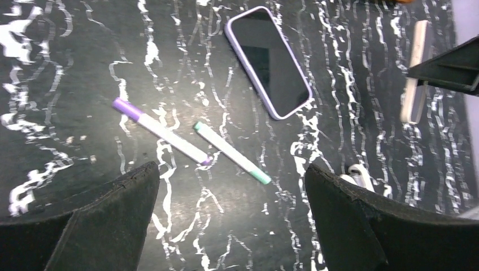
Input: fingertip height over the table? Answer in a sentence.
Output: The tips are 15.1 cm up.
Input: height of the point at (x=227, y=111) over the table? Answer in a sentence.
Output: It's 0.0 cm up.
